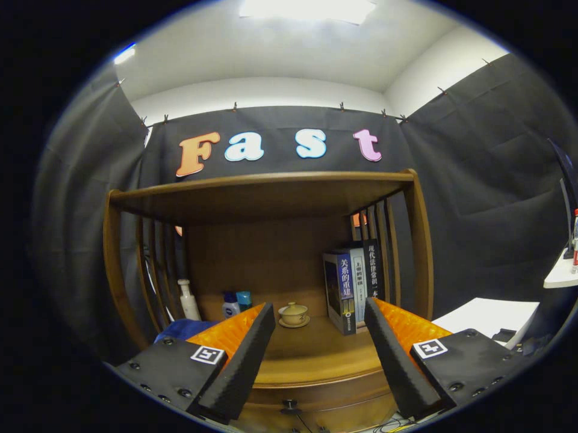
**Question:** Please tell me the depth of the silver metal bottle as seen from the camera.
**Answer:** I can't see the silver metal bottle here.

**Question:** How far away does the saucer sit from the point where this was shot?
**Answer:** Depth: 0.521 meters.

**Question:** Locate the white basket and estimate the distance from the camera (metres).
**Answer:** I can't find the white basket in this picture.

